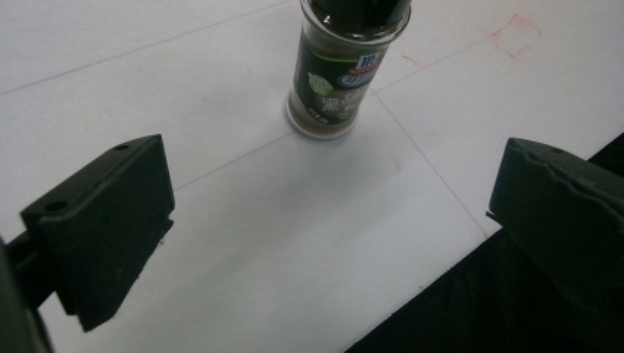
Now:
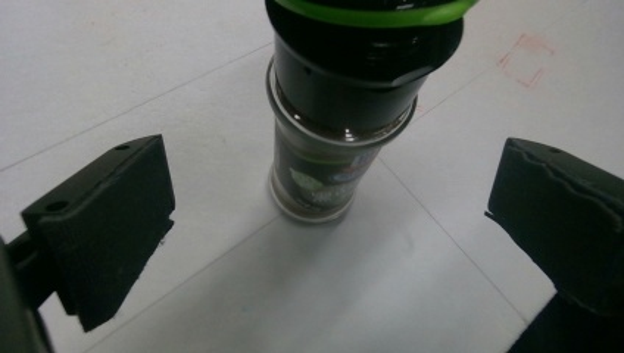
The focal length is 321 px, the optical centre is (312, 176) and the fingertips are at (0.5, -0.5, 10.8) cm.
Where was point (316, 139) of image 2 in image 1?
[332, 36]
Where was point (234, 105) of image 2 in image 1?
[261, 44]
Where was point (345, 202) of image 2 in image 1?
[347, 119]
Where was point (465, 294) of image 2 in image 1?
[439, 210]
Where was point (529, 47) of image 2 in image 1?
[519, 26]
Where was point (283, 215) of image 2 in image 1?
[295, 132]
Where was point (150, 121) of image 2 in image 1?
[189, 49]
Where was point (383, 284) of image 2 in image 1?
[372, 194]
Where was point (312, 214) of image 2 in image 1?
[320, 128]
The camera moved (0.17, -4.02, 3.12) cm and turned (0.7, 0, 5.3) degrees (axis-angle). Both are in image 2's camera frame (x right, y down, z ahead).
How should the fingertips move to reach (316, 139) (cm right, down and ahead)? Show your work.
Same point in image 1: (332, 36)
Lens distortion: small
With the camera's turn undone = (332, 36) rotated by (-0.7, 0, -5.3) degrees = (319, 39)
Disparity in y = 39 - 139 = -100 px
Pixels from centre = 39 - 176 = -137 px
Depth = (focal length · move down - pixels from centre · move ahead) / disparity = (321 · (-4.02) - (-137) · 3.12) / (-100) = (-1290.42 - (-427.44)) / (-100) = -862.98 / (-100) = 8.6 cm
Right of the camera = (x - centre x) · depth / focal length = (316 - 312) · 8.6 / 321 = 0.1 cm
Down from the camera = (y - centre y) · depth / focal length = (139 - 176) · 8.6 / 321 = -1.0 cm
Offset = (right, down, depth) - fingertips = (0.1, -1.0, 8.6) - (0.5, -0.5, 10.8) = (-0.4, -0.5, -2.2) cm
Is that point where the fingertips would close? maybe
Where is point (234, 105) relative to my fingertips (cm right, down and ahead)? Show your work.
Same point in image 1: (261, 44)
Lens distortion: small
With the camera's turn undone = (261, 44) rotated by (-0.7, 0, -5.3) degrees = (250, 54)
Disparity in y = 54 - 105 = -51 px
Pixels from centre = 54 - 176 = -122 px
Depth = (focal length · move down - pixels from centre · move ahead) / disparity = (321 · (-4.02) - (-122) · 3.12) / (-51) = (-1290.42 - (-380.64)) / (-51) = -909.78 / (-51) = 17.8 cm
Right of the camera = (x - centre x) · depth / focal length = (234 - 312) · 17.8 / 321 = -4.3 cm
Down from the camera = (y - centre y) · depth / focal length = (105 - 176) · 17.8 / 321 = -3.9 cm
Offset = (right, down, depth) - fingertips = (-4.3, -3.9, 17.8) - (0.5, -0.5, 10.8) = (-4.8, -3.4, 7.0) cm
Is that point where the fingertips would close? no
